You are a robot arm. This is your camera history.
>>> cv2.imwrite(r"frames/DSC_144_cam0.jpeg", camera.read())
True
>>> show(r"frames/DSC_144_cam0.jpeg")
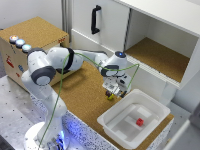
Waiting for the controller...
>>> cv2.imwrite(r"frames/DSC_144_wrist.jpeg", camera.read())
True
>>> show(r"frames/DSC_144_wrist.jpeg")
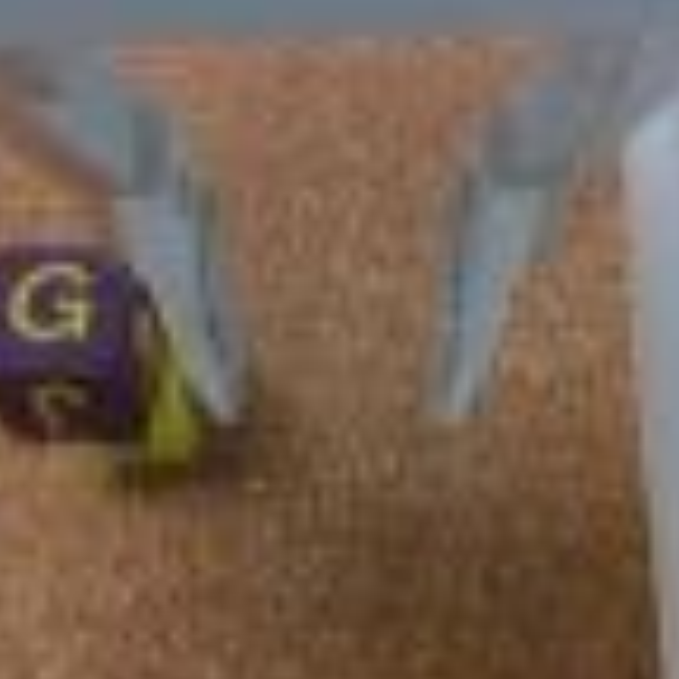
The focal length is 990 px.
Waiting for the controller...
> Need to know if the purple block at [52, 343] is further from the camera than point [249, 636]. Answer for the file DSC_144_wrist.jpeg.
nope
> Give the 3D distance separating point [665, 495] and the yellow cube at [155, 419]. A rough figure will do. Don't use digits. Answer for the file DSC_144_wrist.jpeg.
thirteen centimetres
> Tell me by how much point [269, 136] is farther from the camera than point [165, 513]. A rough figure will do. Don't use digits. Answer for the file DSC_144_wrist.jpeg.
eight centimetres
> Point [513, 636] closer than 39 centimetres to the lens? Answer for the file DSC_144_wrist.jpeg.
yep
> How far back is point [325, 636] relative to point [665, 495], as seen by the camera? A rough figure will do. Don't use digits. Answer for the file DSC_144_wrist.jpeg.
seven centimetres
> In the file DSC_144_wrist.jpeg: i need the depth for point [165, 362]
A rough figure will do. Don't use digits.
twenty-six centimetres
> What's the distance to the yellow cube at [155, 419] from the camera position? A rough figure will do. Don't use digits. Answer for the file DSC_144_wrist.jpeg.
twenty-six centimetres
